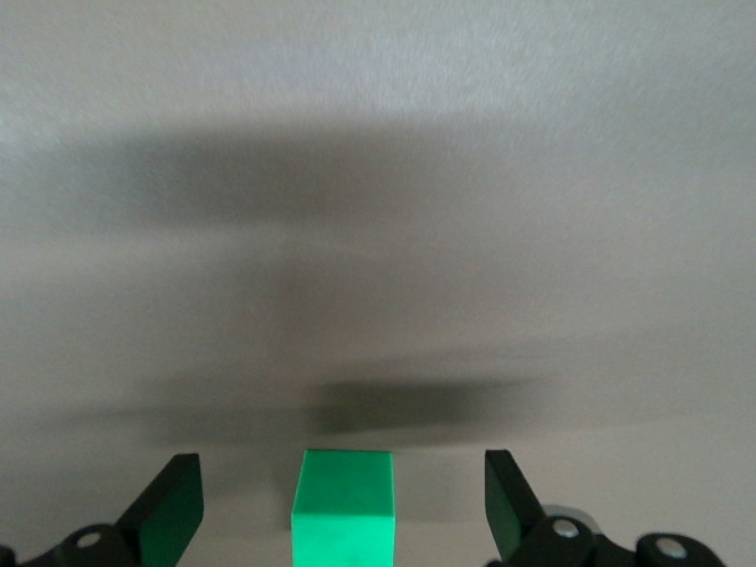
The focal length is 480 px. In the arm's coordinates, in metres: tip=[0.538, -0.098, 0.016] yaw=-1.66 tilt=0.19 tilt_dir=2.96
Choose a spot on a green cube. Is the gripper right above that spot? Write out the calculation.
Green cube: pixel (343, 507)
Spot straight below the gripper: (348, 424)
Error right in the image ≈ 0.000 m
Error up in the image ≈ -0.012 m
Image right, in the arm's axes = (cos(yaw), sin(yaw)) = (cos(-1.66), sin(-1.66)) = (-0.089, -0.996)
Image up, in the arm's axes = (-sin(yaw), cos(yaw)) = (0.996, -0.089)
Move = error right × image right + error up × image up = 0.000 × (-0.089, -0.996) + (-0.012) × (0.996, -0.089) = (-0.012, 0.001) m
Target = tip + move = (0.538, -0.098) + (-0.012, 0.001) = (0.526, -0.097) m
Length of the move = √((-0.012)² + 0.001²) = 0.012 m
Lined up (within 0.02 m)? 0.012 < 0.02, so yes
